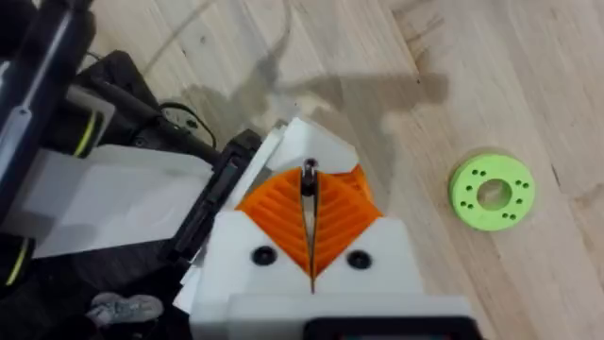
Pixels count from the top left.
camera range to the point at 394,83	38.8 cm
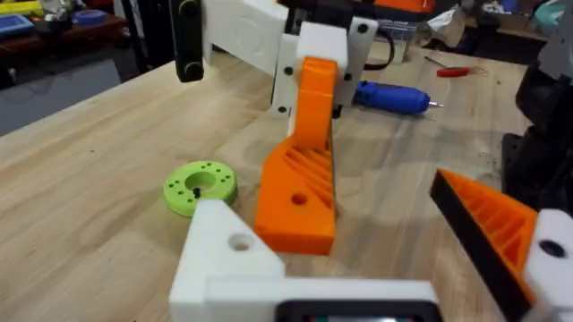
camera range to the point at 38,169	44.6 cm
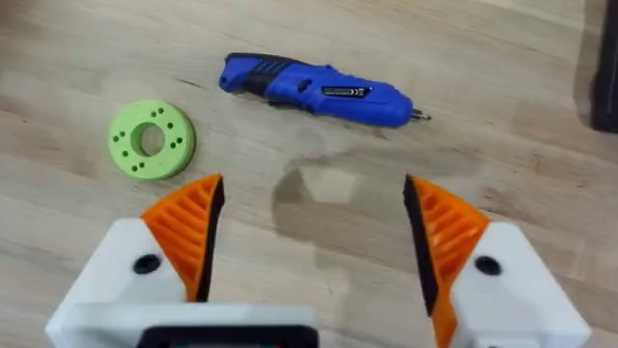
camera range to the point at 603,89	38.2 cm
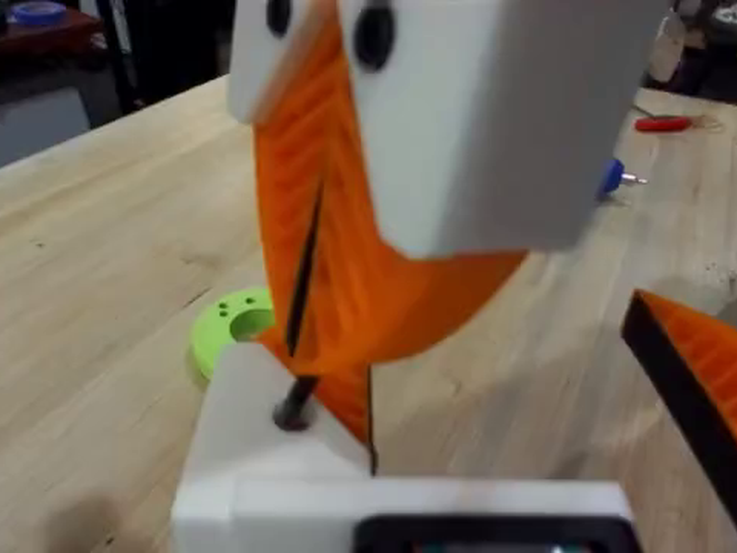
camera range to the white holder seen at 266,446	11.9 cm
